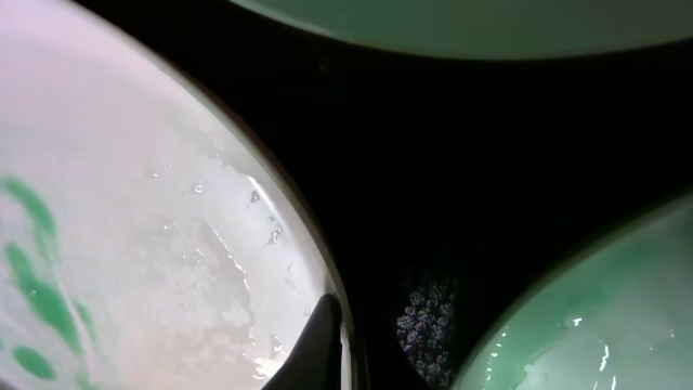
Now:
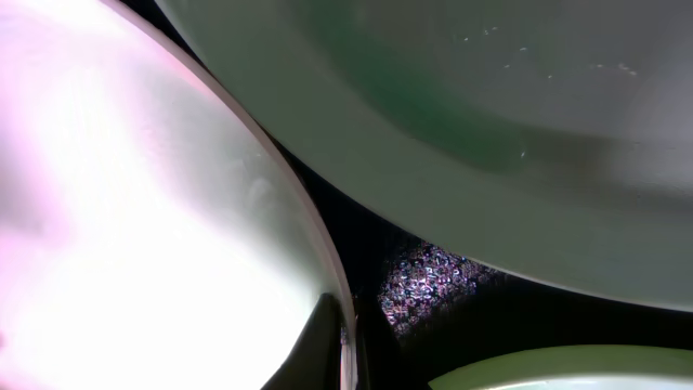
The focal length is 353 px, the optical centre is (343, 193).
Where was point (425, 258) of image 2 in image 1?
moved
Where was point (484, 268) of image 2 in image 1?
moved
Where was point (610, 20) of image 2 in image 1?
out of view
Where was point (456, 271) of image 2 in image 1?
moved
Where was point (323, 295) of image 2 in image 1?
on the gripper
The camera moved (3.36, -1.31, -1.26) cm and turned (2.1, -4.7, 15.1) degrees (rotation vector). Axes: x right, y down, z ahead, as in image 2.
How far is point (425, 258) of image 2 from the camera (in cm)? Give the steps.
Same point in image 1: it moved, so can't triangulate
Depth ~ 9.0 cm
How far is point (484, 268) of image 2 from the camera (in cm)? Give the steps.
Same point in image 1: it moved, so can't triangulate
Depth ~ 8.8 cm
